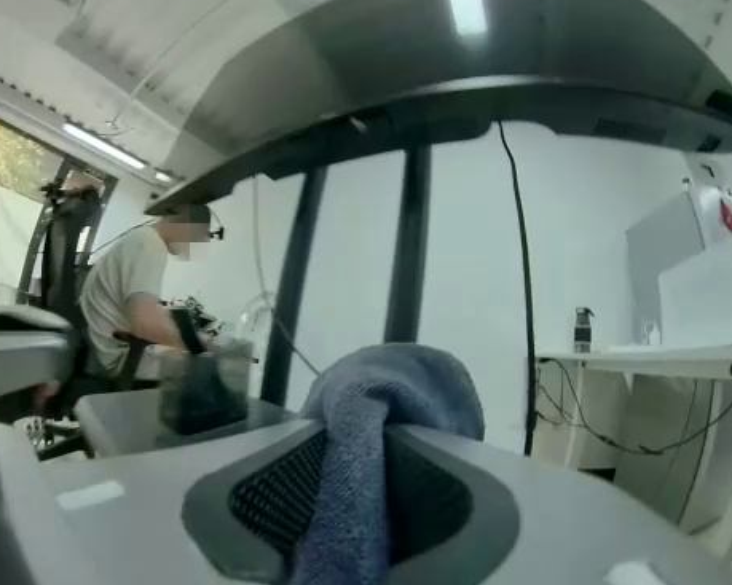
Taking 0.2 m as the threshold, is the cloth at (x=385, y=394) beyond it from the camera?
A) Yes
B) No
B

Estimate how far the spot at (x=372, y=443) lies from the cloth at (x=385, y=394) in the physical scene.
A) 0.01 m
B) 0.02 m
B

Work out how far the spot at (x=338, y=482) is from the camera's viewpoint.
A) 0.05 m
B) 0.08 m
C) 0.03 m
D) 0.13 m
B

